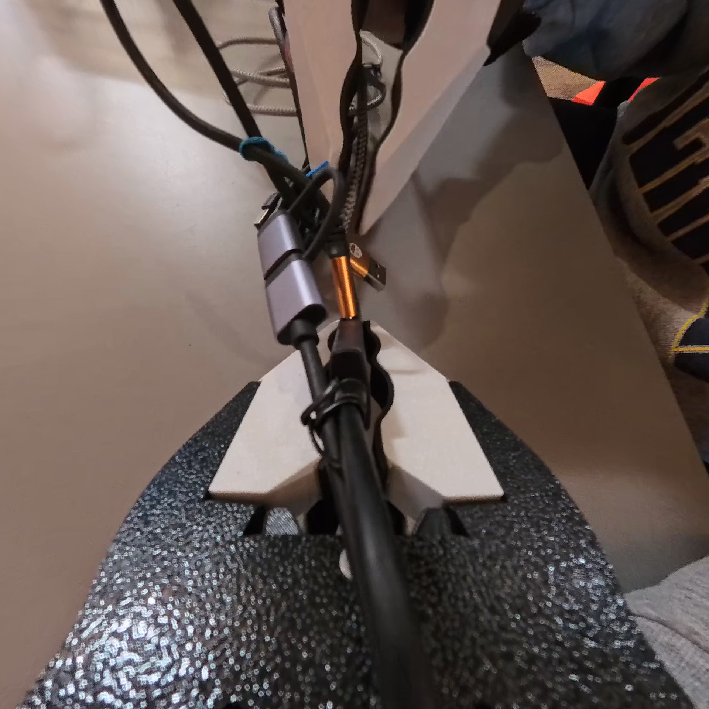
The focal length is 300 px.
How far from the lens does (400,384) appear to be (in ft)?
0.310

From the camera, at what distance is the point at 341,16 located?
8.8cm

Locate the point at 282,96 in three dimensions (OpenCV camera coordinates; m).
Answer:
(-0.053, -0.191, 0.220)

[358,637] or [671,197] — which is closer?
[358,637]

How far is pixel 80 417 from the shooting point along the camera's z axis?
15.7 centimetres

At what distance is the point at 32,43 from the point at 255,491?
0.386 metres

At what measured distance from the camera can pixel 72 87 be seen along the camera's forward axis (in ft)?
0.711

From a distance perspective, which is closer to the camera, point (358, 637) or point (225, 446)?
point (358, 637)

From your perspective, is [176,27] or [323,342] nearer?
[323,342]

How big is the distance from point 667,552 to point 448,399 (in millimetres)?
160

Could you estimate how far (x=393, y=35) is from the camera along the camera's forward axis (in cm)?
13.7

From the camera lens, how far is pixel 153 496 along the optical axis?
63mm

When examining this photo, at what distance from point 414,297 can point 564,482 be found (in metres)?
0.127

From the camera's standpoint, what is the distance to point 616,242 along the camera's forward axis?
0.265 meters

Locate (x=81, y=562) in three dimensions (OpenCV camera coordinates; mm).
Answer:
(-128, 98, 140)

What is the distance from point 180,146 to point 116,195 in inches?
2.14

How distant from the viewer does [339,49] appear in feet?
0.297
